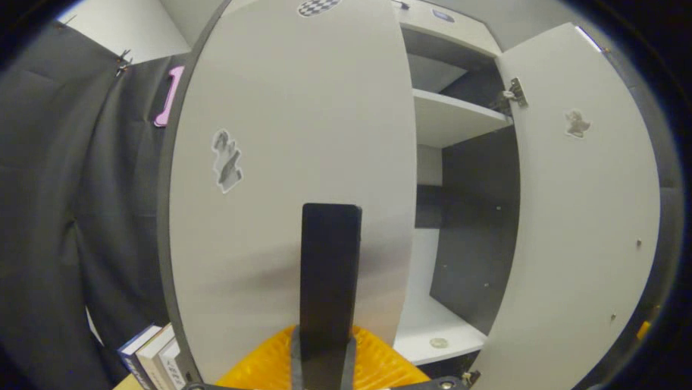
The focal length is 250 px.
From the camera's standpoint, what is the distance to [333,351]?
0.107 meters

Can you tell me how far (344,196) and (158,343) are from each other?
10.26 inches

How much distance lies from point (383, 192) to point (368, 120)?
5.3 cm

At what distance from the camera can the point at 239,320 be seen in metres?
0.137

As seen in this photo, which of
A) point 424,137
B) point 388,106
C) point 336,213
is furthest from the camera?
point 424,137

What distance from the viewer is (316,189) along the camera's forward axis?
14.3cm

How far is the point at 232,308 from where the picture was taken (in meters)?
0.137

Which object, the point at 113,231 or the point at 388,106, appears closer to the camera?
the point at 388,106

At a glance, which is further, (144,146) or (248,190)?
(144,146)

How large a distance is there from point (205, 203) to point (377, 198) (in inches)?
4.27

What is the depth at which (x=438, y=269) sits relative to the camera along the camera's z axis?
0.358 meters

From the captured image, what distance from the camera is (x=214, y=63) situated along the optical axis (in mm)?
131

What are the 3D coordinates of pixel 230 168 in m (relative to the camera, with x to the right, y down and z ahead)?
(-0.070, -0.020, 0.136)

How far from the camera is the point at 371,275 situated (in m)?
0.137

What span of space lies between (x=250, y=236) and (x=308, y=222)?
53 mm

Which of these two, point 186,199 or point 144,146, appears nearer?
point 186,199

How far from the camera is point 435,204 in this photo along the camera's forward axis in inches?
14.70

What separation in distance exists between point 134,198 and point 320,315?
517 mm

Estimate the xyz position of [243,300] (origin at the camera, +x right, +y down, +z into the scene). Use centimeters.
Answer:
(-6.8, 8.0, 13.9)

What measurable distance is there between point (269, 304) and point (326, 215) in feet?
0.287

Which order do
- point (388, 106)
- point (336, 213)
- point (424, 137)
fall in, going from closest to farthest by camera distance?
point (336, 213) < point (388, 106) < point (424, 137)

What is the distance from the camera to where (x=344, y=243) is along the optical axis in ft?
0.367

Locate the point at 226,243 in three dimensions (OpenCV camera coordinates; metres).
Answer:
(-0.076, 0.035, 0.139)
